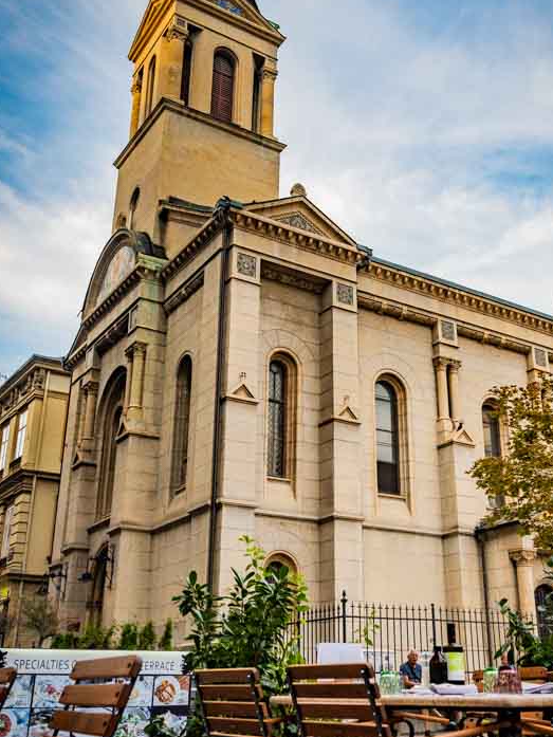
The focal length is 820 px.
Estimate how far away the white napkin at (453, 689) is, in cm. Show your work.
Edge pixels: (428, 688), (477, 689)
Real span ≈ 29.8 cm
Span in the image = √((477 - 428)² + (689 - 688)²) = 49 px
Depth = focal length · real span / span in the image = 820 · 29.8 / 49 = 498.7 cm
